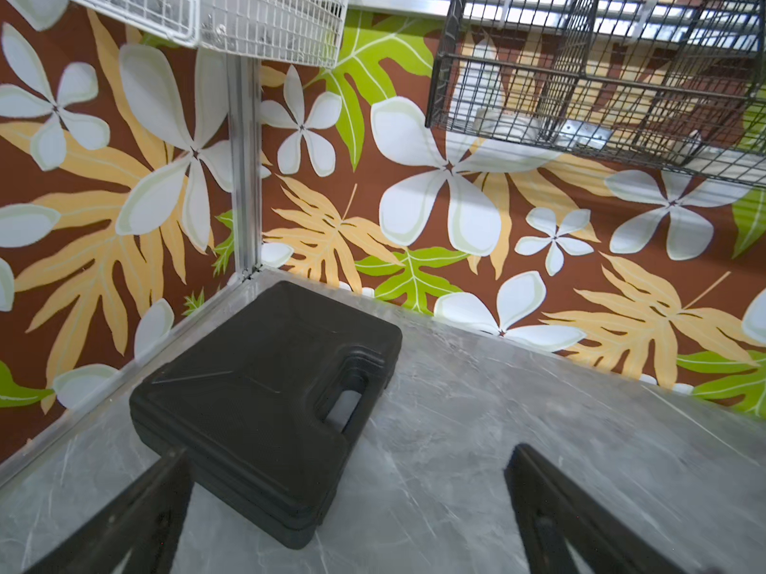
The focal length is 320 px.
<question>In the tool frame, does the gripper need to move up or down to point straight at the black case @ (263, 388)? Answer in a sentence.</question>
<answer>It's down.</answer>
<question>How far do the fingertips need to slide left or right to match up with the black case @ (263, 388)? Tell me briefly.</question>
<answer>0.077 m left.</answer>
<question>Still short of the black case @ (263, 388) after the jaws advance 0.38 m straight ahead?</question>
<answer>Nope</answer>
